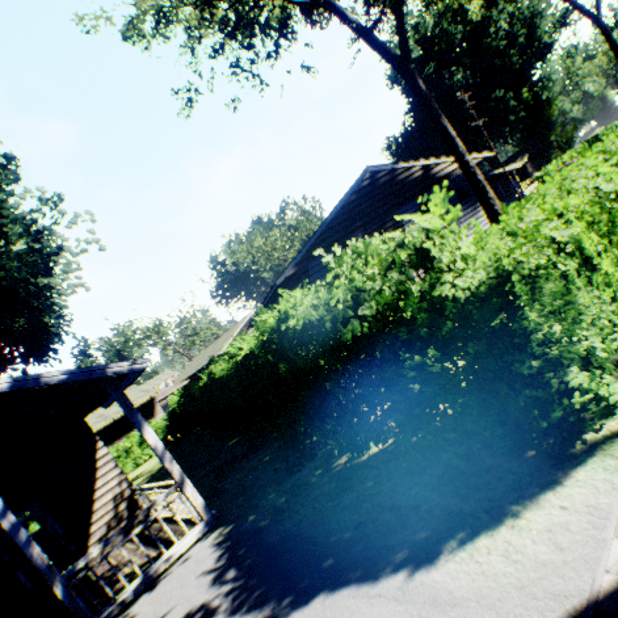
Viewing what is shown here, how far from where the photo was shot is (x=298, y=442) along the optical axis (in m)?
9.80

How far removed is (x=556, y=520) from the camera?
325 cm

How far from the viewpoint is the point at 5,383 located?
729 centimetres

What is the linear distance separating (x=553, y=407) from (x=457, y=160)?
15.1 meters

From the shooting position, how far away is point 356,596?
3891 millimetres

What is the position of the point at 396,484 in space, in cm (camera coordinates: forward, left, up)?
(549, -123, -244)

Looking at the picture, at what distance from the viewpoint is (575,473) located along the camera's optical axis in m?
3.63

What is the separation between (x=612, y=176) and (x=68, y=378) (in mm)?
9767

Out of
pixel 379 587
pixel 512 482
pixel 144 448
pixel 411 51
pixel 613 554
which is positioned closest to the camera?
pixel 613 554

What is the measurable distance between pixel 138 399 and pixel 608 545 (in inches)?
1774

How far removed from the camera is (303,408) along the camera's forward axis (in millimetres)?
8243

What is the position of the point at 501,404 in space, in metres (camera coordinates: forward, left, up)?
(4.14, -2.02, -1.00)

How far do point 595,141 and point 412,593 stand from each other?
260 feet

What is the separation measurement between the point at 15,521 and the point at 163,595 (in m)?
2.72

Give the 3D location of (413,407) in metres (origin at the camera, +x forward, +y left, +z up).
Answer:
(4.50, -1.18, -1.11)

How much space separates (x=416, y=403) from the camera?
4830 mm

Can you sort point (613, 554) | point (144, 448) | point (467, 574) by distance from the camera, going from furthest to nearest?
1. point (144, 448)
2. point (467, 574)
3. point (613, 554)

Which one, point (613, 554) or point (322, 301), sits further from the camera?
point (322, 301)

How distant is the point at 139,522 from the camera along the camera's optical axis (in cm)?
1215

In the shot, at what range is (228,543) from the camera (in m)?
7.16

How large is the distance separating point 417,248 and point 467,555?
3.15 metres

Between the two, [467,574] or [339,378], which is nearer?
[467,574]

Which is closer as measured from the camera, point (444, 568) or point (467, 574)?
point (467, 574)
